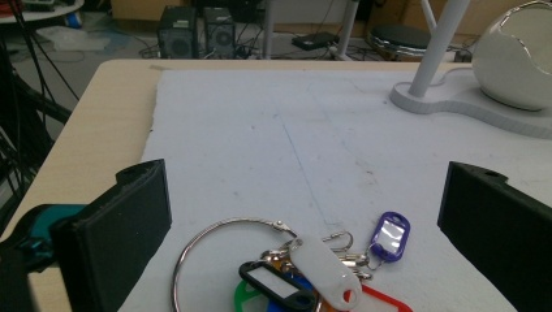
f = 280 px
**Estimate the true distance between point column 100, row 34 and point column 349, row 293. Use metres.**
2.547

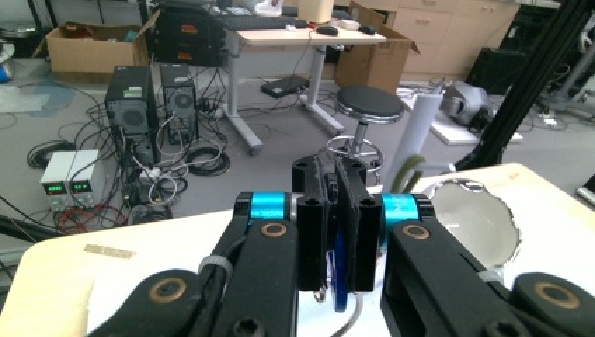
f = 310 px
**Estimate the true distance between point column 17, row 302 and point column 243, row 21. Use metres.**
1.347

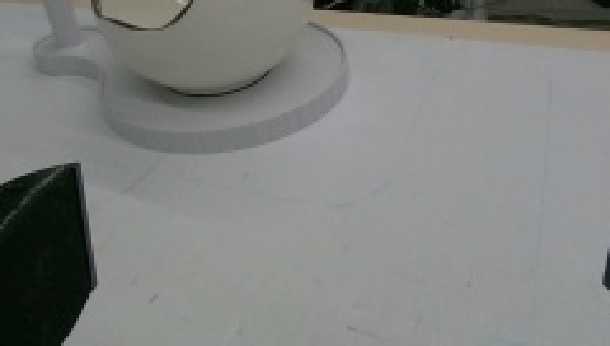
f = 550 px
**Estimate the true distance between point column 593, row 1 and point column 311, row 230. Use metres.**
2.120

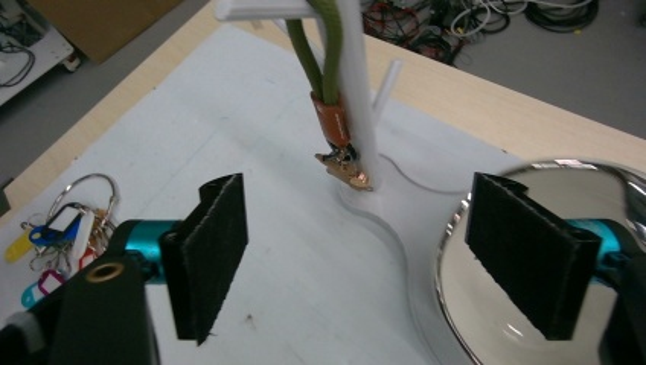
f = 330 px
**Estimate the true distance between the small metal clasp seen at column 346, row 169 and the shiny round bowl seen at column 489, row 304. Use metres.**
0.136

